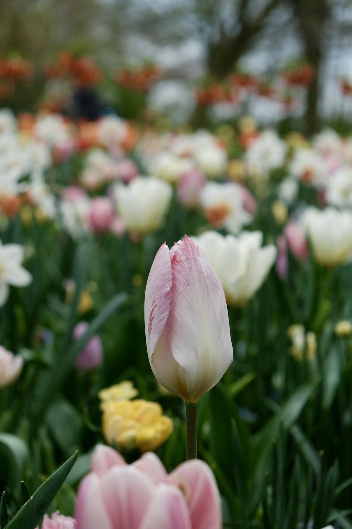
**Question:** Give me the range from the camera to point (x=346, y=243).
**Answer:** 67.9cm

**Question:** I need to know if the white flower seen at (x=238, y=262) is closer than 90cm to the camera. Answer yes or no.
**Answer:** yes

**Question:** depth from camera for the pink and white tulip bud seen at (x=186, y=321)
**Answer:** 37.4cm

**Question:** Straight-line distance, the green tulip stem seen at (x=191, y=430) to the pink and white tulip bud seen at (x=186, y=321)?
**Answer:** 4.9cm

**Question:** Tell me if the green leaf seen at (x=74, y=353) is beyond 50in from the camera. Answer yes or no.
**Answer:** no

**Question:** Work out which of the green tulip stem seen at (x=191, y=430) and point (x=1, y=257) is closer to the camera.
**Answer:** the green tulip stem seen at (x=191, y=430)

